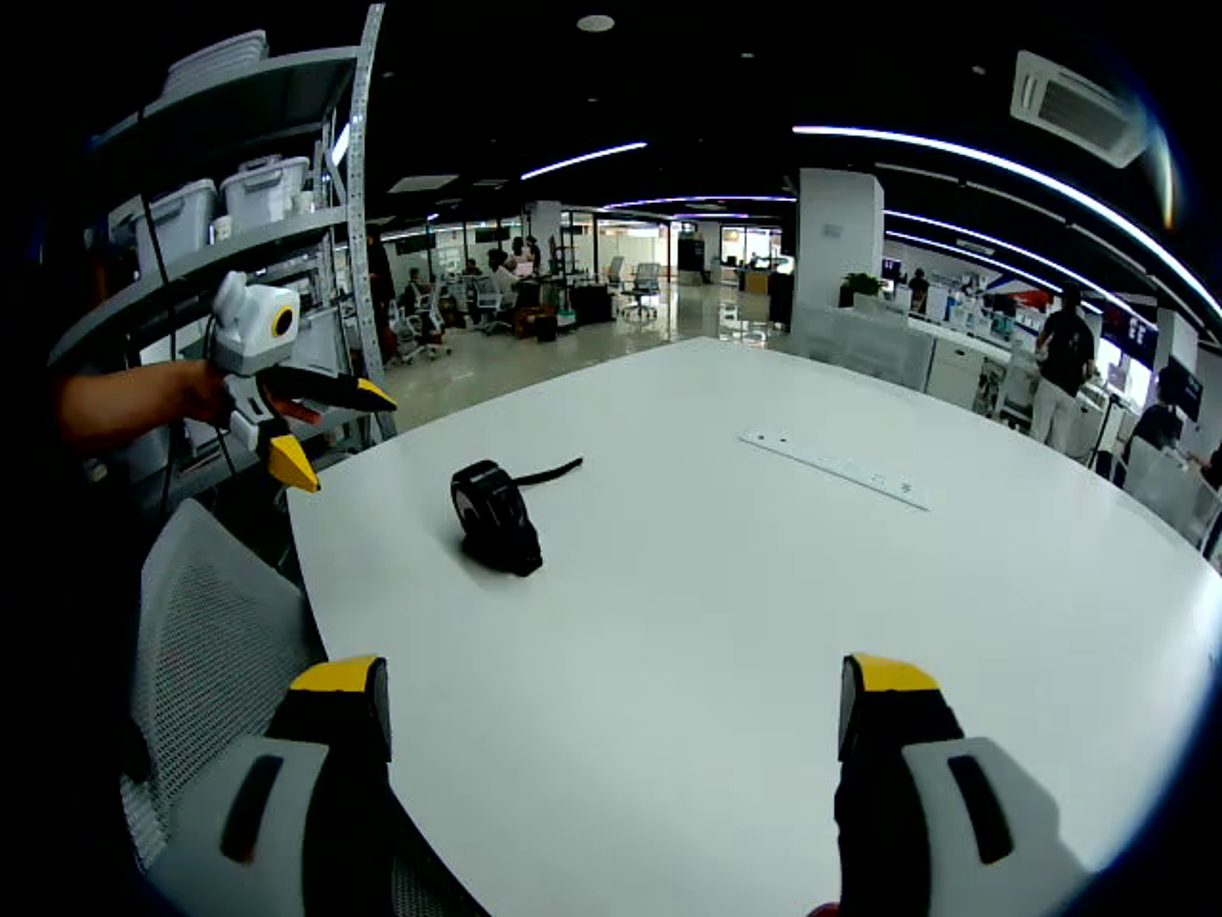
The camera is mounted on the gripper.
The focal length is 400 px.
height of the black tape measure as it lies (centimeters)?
roughly 8.2 centimeters
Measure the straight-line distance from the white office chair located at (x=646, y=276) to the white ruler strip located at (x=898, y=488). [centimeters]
roughly 574.8 centimeters
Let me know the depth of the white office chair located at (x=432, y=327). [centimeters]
roughly 431.1 centimeters
